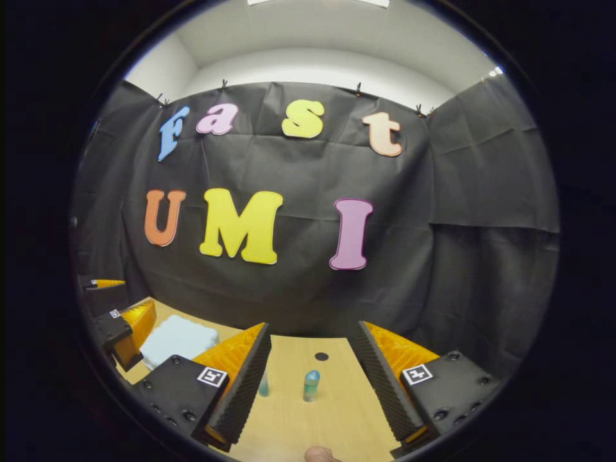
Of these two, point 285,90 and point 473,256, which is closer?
point 473,256

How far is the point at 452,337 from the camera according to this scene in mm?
694

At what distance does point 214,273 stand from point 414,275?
89.9 cm

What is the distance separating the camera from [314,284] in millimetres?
808

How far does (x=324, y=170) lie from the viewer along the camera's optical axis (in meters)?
0.86

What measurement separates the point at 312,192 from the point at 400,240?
0.46 meters

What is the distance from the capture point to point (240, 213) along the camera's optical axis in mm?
827

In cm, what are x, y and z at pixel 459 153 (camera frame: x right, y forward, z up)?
(72.7, 77.2, 45.2)

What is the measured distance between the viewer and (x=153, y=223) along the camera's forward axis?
31.63 inches

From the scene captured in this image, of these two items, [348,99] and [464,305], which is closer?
[464,305]

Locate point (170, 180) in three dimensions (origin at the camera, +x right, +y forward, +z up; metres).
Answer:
(-0.659, 0.837, 0.295)

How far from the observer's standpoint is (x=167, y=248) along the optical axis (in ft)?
2.68

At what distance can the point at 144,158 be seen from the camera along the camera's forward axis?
2.727ft

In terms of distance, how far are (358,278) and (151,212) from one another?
1.02m

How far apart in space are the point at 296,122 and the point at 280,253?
68.4 cm

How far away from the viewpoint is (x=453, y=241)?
828mm
